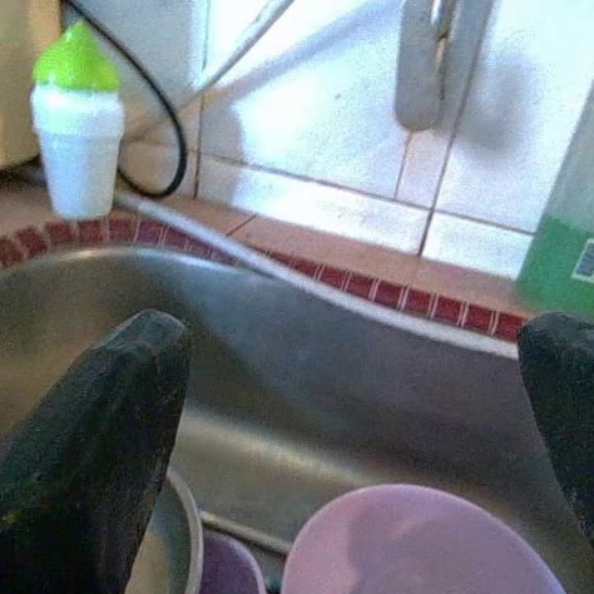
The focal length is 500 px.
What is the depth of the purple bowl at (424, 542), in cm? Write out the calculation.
Actual size ≈ 13.3 cm
Edge pixels: (293, 542), (525, 542)
Size in pixels = 525 − 293 = 232 px
Distance from the camera = focal length × actual size / size in pixels = 500 × 13.3 / 232 = 28.7 cm
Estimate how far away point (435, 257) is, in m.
0.384
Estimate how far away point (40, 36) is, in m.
0.347
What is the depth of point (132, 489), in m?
0.071
